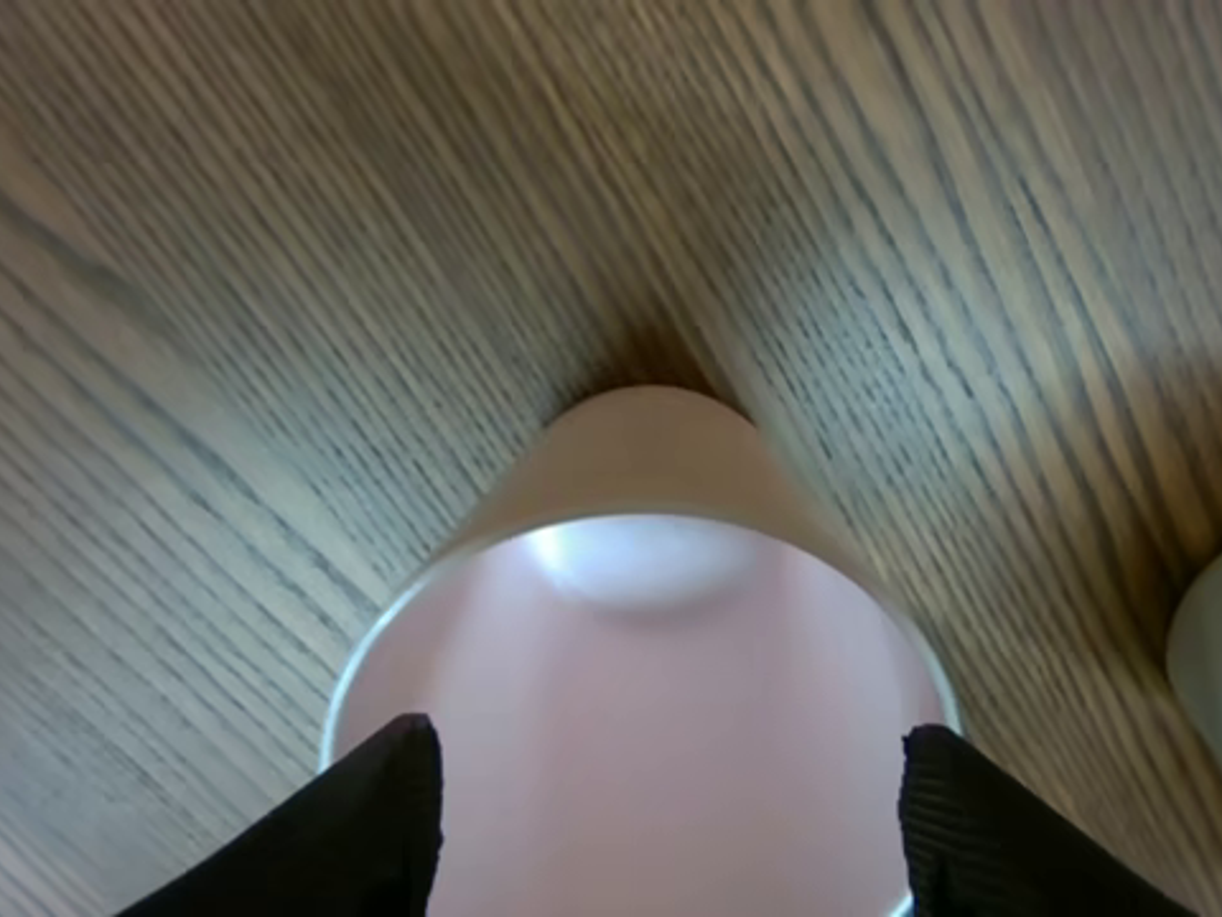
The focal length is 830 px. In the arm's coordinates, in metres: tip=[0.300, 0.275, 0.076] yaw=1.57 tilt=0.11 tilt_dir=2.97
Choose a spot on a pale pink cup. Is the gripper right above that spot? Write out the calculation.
Pale pink cup: pixel (642, 645)
Spot straight below the gripper: (668, 488)
Offset right in the picture: about -0.005 m
Offset up in the picture: about -0.031 m
Picture right, in the arm's axes = (cos(yaw), sin(yaw)) = (cos(1.57), sin(1.57)) = (0.001, 1.000)
Picture up, in the arm's axes = (-sin(yaw), cos(yaw)) = (-1.000, 0.001)
Move = offset right * picture right + offset up * picture up = -0.005 * (0.001, 1.000) + (-0.031) * (-1.000, 0.001) = (0.031, -0.005) m
Target = tip + move = (0.300, 0.275) + (0.031, -0.005) = (0.331, 0.270) m
Length of the move = sqrt(0.031^2 + (-0.005)^2) = 0.031 m
Lined up (within 0.02 m)? 0.031 >= 0.02, so no
